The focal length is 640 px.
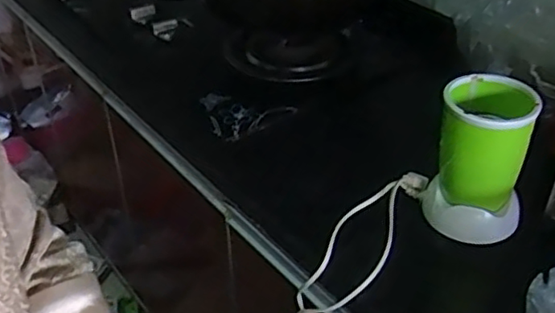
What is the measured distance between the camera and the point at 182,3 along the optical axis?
109.2 centimetres

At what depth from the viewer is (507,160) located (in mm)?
672

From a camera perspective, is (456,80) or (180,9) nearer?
(456,80)

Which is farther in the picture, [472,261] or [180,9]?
[180,9]

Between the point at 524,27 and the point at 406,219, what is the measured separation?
0.292 meters

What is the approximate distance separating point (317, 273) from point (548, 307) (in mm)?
240

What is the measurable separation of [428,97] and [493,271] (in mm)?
309

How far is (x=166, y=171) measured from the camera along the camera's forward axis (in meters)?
1.388

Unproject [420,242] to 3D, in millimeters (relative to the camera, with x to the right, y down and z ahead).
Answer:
(169, 102, 755)

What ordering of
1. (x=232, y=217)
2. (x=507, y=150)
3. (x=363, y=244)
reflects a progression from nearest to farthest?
(x=507, y=150), (x=363, y=244), (x=232, y=217)

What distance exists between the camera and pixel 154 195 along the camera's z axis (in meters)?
1.447

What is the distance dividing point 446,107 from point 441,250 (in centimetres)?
17.8

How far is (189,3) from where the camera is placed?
107.7 centimetres

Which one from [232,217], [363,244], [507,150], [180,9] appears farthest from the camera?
[180,9]

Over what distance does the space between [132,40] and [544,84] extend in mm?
740

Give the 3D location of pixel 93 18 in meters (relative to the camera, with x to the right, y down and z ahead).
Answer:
(-0.349, -0.263, 1.223)

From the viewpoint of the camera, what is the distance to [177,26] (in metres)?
1.068

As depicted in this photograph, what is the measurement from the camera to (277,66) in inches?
40.54

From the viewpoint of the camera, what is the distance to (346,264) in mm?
770

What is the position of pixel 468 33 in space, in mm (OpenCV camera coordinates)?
(271, -174, 893)

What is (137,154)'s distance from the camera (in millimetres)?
1407

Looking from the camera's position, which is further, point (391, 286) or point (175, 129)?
point (175, 129)

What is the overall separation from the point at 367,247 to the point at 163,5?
59.8 centimetres
